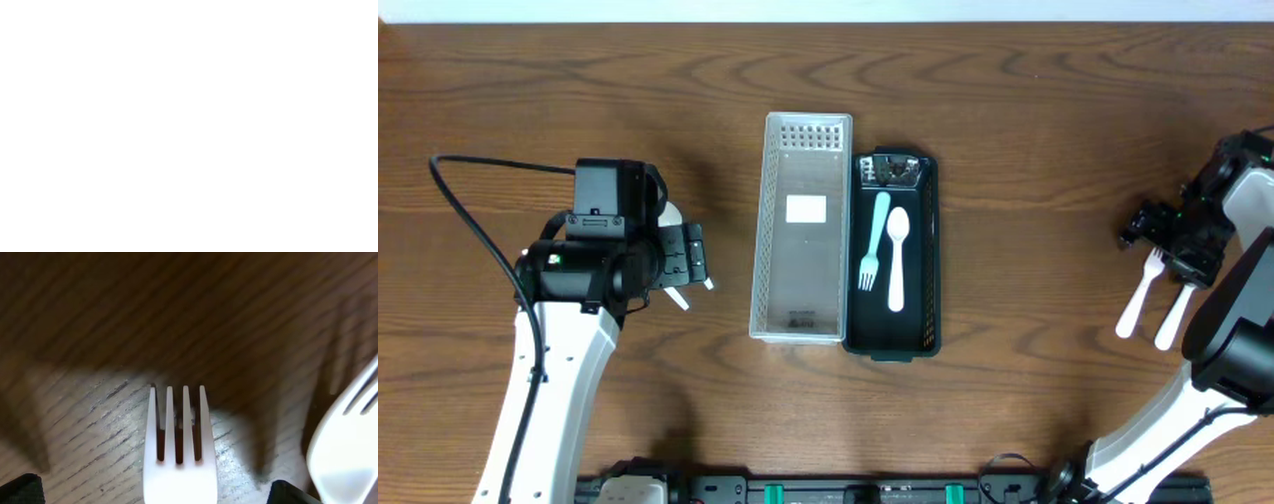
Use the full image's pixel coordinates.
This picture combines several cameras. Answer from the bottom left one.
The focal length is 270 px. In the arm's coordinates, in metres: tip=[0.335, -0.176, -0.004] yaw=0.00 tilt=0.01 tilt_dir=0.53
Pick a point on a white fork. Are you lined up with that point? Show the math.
White fork: pixel (180, 488)
Where the gripper would land: (153, 498)
Gap right in the image ≈ 0.009 m
Gap up in the image ≈ 0.007 m
Image right, in the arm's axes = (cos(yaw), sin(yaw)) = (cos(0.00), sin(0.00)) = (1.000, 0.000)
Image up, in the arm's axes = (-sin(yaw), cos(yaw)) = (0.000, 1.000)
Move = gap right * image right + gap up * image up = 0.009 * (1.000, 0.000) + 0.007 * (0.000, 1.000) = (0.009, 0.007) m
Target = tip + move = (0.335, -0.176) + (0.009, 0.007) = (0.344, -0.169) m
Length of the move = sqrt(0.009^2 + 0.007^2) = 0.011 m
Lined up (within 0.02 m)? 0.011 < 0.02, so yes
